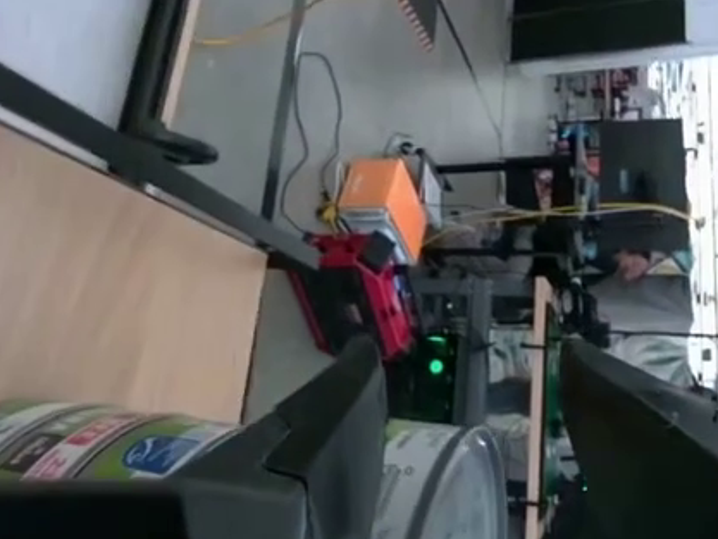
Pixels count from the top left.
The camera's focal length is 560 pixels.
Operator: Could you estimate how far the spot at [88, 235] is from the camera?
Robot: Approx. 0.22 metres.
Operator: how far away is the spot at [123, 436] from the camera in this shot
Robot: Approx. 0.16 metres.
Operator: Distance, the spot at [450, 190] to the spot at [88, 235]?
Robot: Approx. 3.09 metres.
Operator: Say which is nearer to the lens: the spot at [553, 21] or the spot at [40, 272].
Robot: The spot at [40, 272].
